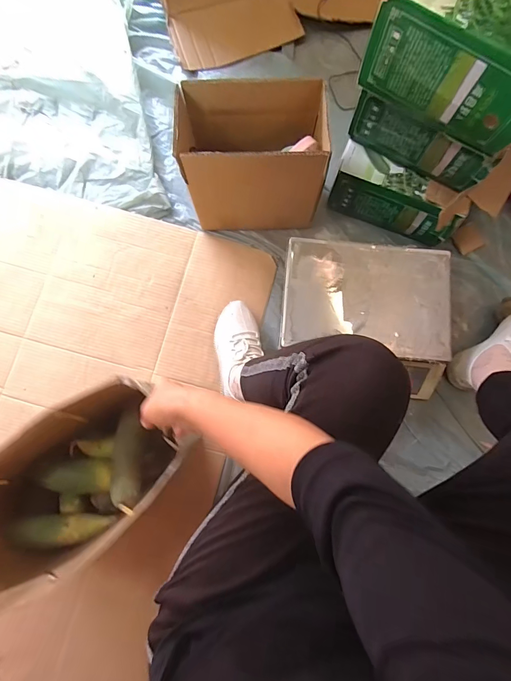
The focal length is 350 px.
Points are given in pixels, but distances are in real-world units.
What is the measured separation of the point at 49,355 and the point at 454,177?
2.986 ft

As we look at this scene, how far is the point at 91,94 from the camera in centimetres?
84.6

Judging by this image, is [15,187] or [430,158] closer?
[430,158]

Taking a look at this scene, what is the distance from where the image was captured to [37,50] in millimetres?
899

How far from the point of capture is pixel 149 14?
0.92 meters

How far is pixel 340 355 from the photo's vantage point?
356 mm

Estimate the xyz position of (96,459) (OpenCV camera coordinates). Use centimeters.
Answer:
(-28.7, 21.4, 62.4)

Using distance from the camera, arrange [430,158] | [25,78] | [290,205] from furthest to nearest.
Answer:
[25,78]
[290,205]
[430,158]

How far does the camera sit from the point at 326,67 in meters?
0.90

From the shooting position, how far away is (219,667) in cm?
24.2

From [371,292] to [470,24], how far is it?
0.40 meters

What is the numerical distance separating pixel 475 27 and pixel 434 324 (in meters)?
0.44

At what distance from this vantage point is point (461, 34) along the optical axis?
43.7 cm

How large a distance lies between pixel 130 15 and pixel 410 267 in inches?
38.76

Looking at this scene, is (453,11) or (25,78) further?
(25,78)

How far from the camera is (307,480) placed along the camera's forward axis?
0.822 ft

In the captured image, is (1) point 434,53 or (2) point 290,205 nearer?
(1) point 434,53

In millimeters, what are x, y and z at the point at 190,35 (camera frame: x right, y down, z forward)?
(-173, -807, 916)

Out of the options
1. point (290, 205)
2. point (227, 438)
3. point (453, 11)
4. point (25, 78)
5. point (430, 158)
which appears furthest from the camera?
point (25, 78)

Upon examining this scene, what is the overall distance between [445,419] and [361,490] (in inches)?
26.03

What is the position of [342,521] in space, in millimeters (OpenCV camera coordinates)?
(56, 116, 223)

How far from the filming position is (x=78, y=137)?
861mm

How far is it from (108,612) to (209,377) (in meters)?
0.51
